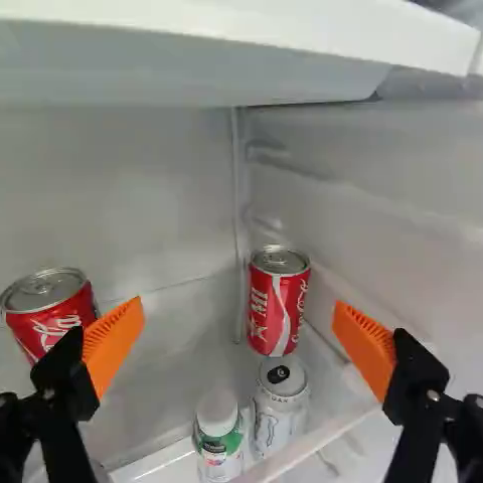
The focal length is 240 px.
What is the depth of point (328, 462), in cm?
30.2
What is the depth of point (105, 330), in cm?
13.6
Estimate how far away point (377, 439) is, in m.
0.225
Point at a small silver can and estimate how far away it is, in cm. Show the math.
Position in the image: (282, 397)
Endpoints: (252, 405), (307, 408)
Size in the image = √((307 - 252)² + (408 - 405)²) = 55 px
True size ≈ 5.5 cm
Depth = focal length · true size / size in the image = 240 · 5.5 / 55 = 24.0 cm
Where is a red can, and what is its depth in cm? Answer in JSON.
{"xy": [279, 269], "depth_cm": 21.1}
